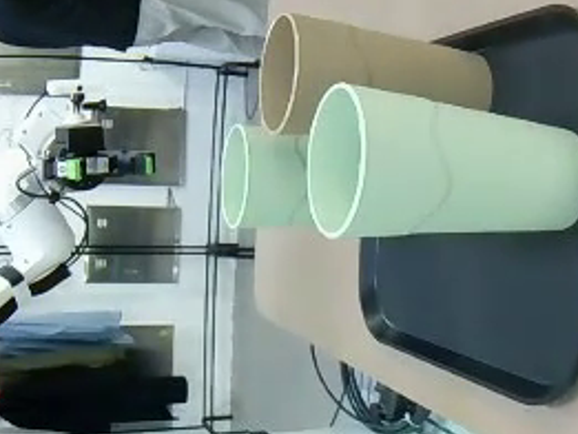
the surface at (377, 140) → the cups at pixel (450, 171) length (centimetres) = 4.8
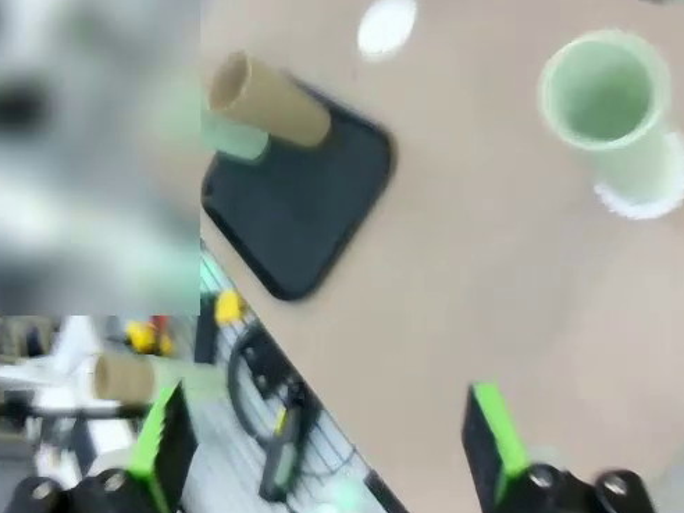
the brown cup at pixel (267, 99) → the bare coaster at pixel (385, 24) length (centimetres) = 21.5
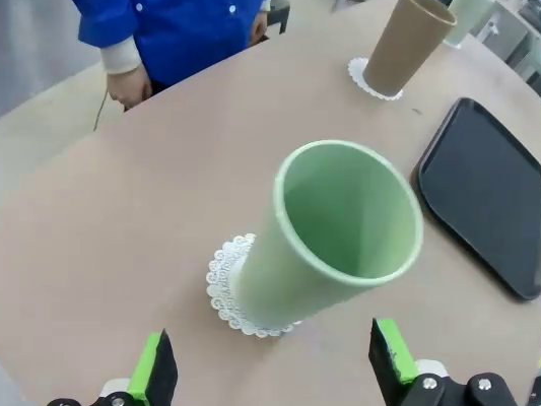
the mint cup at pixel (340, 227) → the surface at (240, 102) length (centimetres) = 23.1
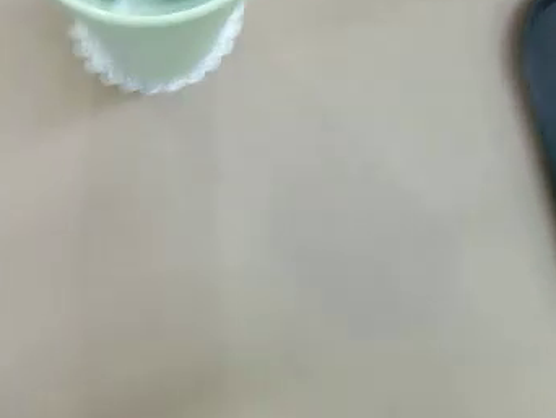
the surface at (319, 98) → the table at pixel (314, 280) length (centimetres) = 10.2
